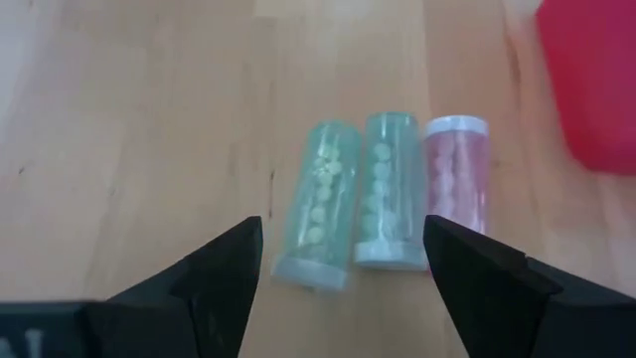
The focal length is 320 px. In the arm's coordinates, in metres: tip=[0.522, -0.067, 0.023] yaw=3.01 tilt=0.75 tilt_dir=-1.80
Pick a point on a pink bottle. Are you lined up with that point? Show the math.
Pink bottle: at (455, 135)
Spot straight below the gripper: (345, 238)
Error right in the picture ≈ 0.046 m
Error up in the picture ≈ 0.043 m
Picture right, in the arm's axes = (cos(yaw), sin(yaw)) = (cos(3.01), sin(3.01)) = (-0.991, 0.131)
Picture up, in the arm's axes = (-sin(yaw), cos(yaw)) = (-0.131, -0.991)
Move = error right × picture right + error up × picture up = 0.046 × (-0.991, 0.131) + 0.043 × (-0.131, -0.991) = (-0.051, -0.037) m
Target = tip + move = (0.522, -0.067) + (-0.051, -0.037) = (0.471, -0.104) m
Length of the move = √((-0.051)² + (-0.037)²) = 0.063 m
Lined up (within 0.02 m)? 0.063 ≥ 0.02, so no
